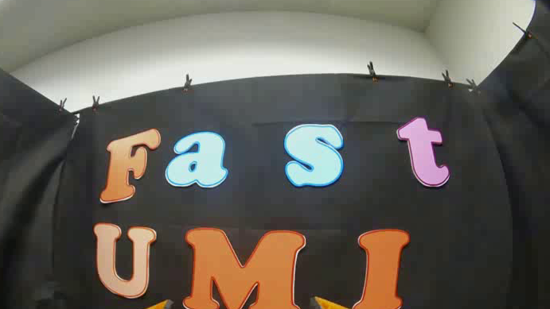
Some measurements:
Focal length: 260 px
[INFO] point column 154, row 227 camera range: 76.5 cm.
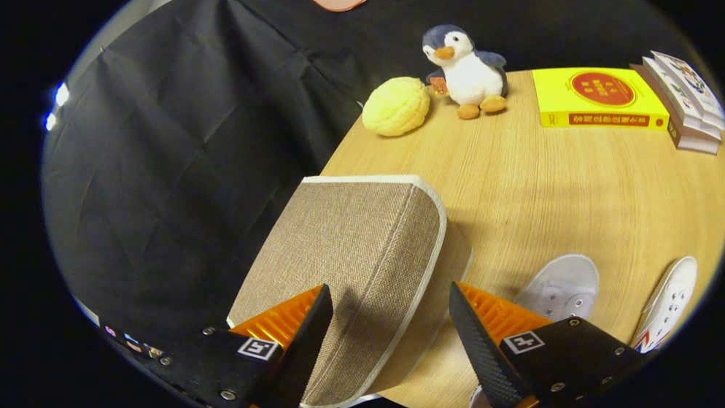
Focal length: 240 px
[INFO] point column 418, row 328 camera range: 20.7 cm.
